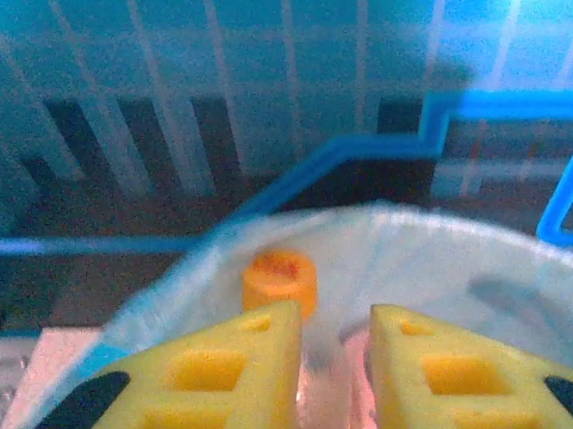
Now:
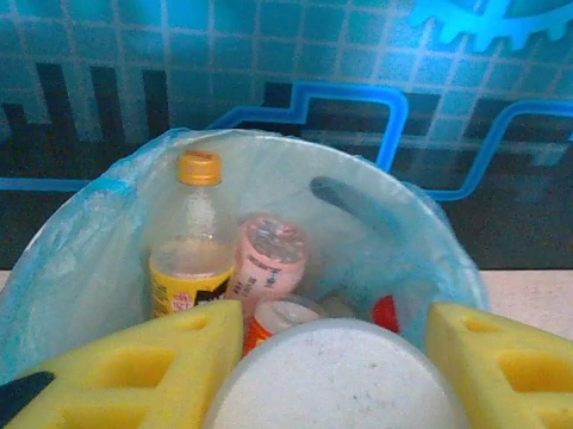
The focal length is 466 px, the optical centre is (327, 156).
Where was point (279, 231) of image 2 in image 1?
hidden
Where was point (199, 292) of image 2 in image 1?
out of view
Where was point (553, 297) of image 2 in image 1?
out of view
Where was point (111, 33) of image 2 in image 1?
[136, 50]
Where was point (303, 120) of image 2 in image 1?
[438, 151]
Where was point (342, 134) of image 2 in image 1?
[500, 164]
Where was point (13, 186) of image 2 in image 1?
[61, 249]
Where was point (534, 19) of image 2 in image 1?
out of view
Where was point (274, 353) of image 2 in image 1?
moved
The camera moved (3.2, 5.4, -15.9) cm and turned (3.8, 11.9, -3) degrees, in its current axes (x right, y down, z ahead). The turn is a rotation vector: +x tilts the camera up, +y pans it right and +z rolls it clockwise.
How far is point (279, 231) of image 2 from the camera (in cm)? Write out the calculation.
In image 1: hidden, so can't triangulate
Depth by eye ≈ 39.0 cm
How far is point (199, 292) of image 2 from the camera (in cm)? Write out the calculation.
In image 1: out of view, so can't triangulate
Depth by eye ≈ 32.8 cm
